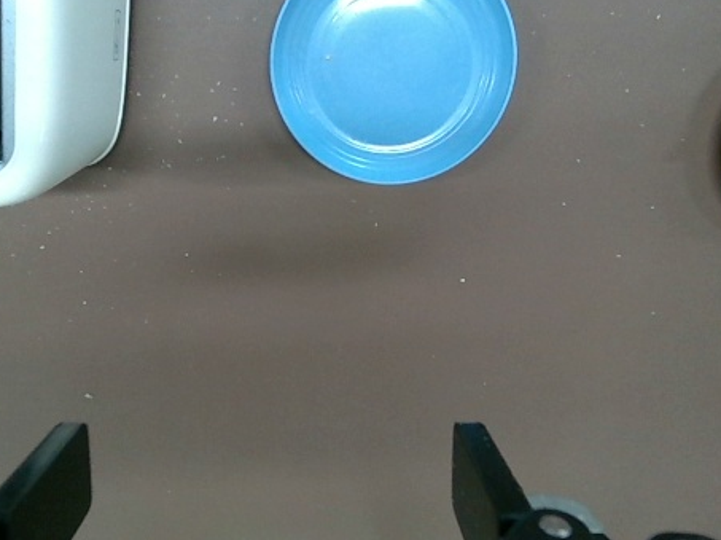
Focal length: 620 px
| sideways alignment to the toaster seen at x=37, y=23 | 148 millimetres left. |
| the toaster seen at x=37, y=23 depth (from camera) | 352 millimetres. |
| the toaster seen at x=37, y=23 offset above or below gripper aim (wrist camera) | 148 millimetres up. |
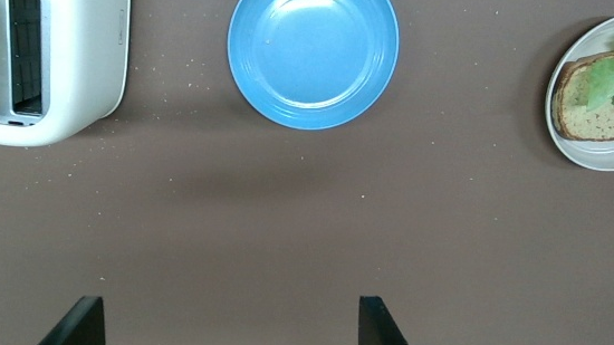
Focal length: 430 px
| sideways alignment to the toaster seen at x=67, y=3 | 149 millimetres left. |
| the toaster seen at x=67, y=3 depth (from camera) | 354 millimetres. |
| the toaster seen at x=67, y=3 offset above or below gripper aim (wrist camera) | 159 millimetres up. |
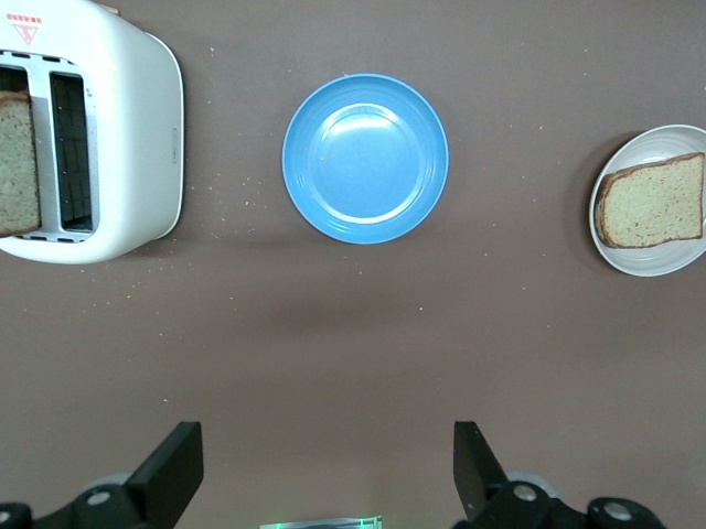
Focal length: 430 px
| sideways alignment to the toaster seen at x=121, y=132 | 188 millimetres left. |
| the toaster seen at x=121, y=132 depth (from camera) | 357 millimetres. |
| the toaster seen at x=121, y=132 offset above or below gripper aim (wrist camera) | 160 millimetres up. |
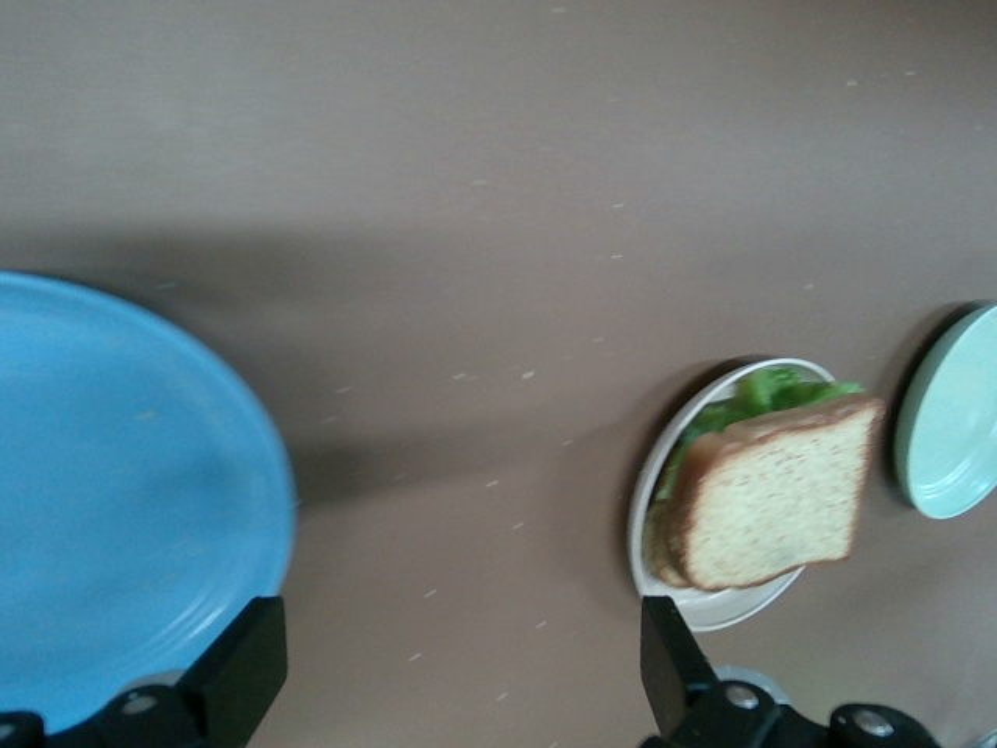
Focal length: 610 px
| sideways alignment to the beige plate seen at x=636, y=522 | 92 millimetres right. |
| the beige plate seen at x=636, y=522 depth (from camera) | 374 millimetres. |
